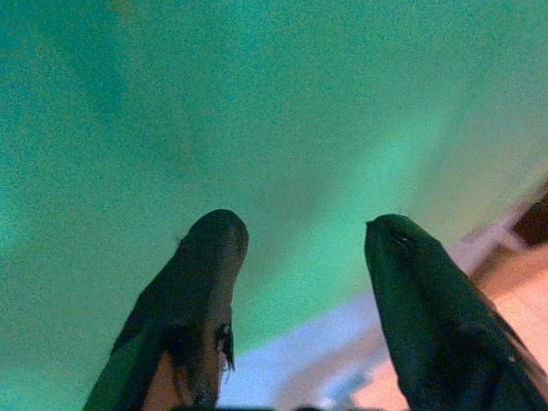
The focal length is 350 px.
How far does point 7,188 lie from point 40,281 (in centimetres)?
3.6

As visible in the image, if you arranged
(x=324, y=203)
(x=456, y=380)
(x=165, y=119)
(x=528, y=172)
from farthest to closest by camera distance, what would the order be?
(x=528, y=172) > (x=324, y=203) > (x=165, y=119) > (x=456, y=380)

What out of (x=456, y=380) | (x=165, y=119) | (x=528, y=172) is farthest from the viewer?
(x=528, y=172)

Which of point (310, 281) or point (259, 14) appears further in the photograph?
point (310, 281)

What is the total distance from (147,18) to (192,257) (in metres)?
0.050

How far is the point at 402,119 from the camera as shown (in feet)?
0.430

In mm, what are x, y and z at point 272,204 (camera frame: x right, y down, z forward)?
(-2, 0, 129)

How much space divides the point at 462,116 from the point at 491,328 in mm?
116

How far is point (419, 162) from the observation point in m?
0.160

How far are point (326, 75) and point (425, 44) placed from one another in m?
0.037

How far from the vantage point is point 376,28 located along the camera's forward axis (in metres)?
0.097

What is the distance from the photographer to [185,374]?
0.208 ft

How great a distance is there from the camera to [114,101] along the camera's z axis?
0.245ft

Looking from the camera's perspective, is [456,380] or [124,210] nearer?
[456,380]

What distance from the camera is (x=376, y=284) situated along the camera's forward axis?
0.274 ft

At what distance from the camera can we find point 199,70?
0.081 metres

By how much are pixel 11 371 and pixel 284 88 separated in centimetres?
13.2

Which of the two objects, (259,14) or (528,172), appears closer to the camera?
(259,14)

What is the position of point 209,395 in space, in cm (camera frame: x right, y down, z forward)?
(-1.3, 3.7, 6.7)

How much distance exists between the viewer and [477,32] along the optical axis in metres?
0.118

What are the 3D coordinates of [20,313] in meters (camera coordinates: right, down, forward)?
(-0.078, 0.033, 0.105)

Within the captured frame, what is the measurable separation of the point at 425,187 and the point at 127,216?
14.7 centimetres

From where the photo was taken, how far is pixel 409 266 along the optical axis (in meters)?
0.075
